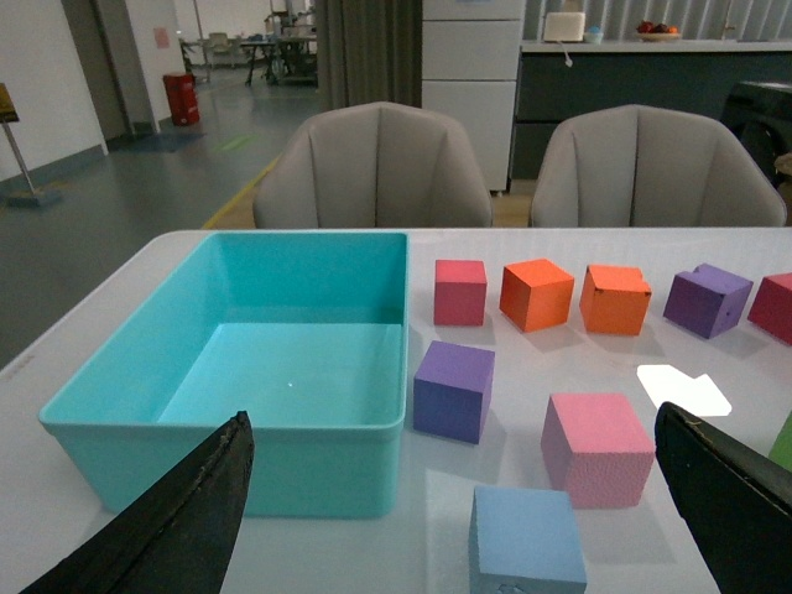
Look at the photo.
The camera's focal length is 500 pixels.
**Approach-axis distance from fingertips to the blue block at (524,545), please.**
approx. 9.6 cm

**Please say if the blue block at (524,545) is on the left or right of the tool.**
right

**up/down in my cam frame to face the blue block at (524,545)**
down

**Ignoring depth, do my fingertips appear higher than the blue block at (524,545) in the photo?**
yes

